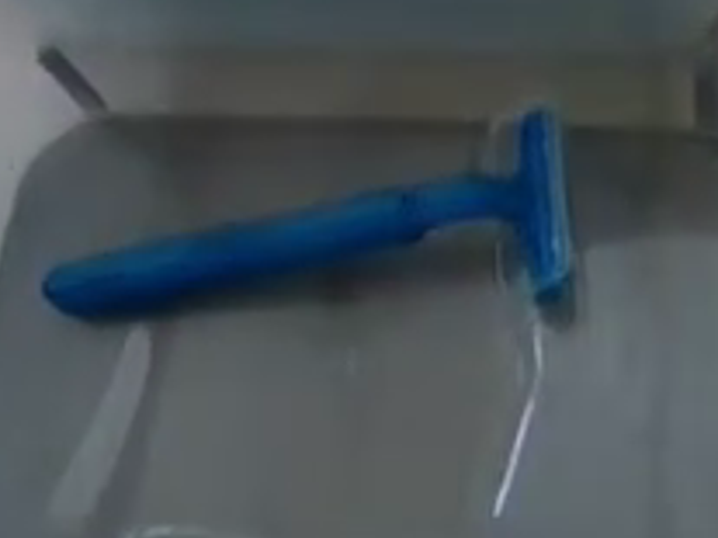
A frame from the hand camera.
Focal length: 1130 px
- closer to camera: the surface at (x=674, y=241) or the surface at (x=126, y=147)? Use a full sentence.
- From the camera's viewpoint, the closer of the surface at (x=674, y=241) and the surface at (x=126, y=147) is the surface at (x=674, y=241).
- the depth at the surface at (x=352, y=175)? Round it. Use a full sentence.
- Looking through the camera, the surface at (x=352, y=175) is about 26 cm away.
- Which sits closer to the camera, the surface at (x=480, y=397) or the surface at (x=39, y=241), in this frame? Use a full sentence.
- In this photo, of the surface at (x=480, y=397) and the surface at (x=39, y=241), the one closer to the camera is the surface at (x=480, y=397).
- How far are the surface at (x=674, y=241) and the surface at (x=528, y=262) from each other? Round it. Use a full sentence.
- distance from the surface at (x=674, y=241) to the surface at (x=528, y=262) is roughly 3 cm
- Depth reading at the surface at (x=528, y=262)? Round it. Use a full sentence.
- The distance from the camera to the surface at (x=528, y=262) comes out to 23 cm.
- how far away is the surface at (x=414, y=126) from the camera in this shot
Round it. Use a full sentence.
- The distance between the lens and the surface at (x=414, y=126) is 26 cm.
